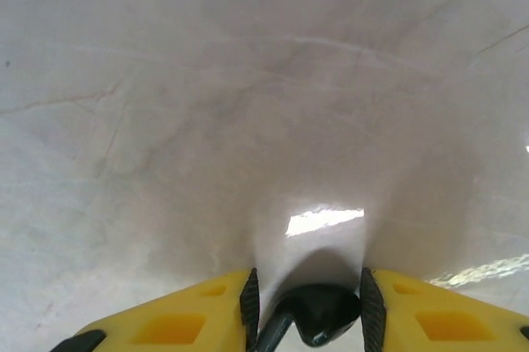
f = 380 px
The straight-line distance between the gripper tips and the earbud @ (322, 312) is 0.7 centimeters.
